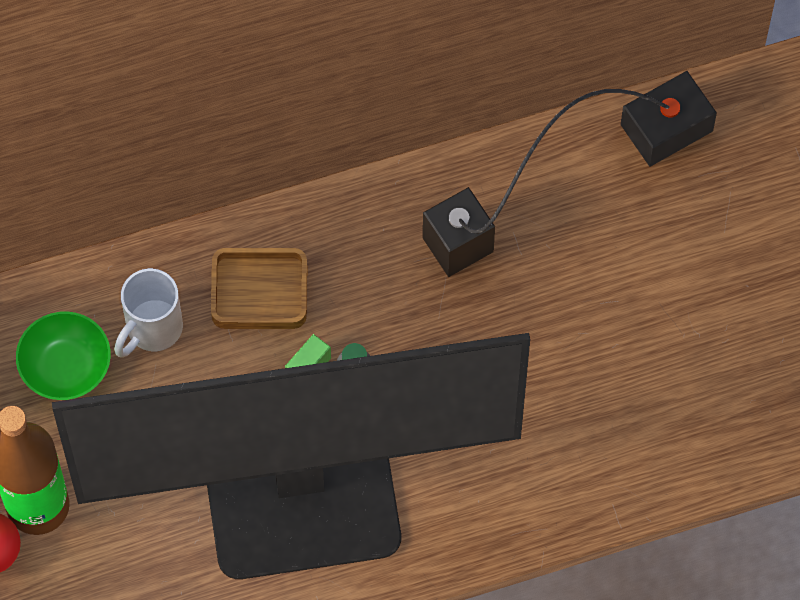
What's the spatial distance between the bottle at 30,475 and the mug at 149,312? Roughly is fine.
0.4m.
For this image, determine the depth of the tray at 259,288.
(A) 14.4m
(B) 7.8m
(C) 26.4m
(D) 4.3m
D
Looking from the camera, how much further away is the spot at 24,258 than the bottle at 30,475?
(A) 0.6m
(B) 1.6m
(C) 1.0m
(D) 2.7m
C
